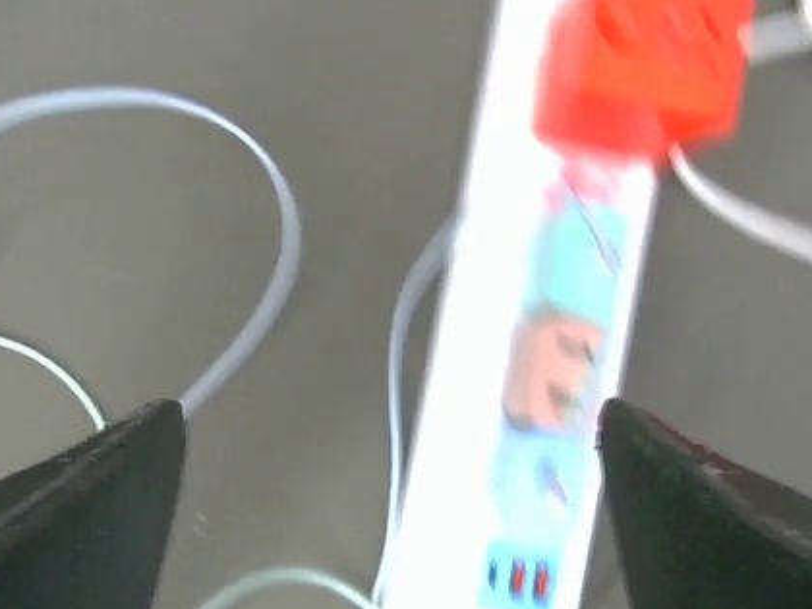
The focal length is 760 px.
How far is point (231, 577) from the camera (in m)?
0.324
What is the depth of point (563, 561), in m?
0.307
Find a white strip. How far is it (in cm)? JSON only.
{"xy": [459, 482], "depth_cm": 30.6}
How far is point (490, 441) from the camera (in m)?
0.306
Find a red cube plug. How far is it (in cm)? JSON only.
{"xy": [648, 47], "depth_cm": 26.2}
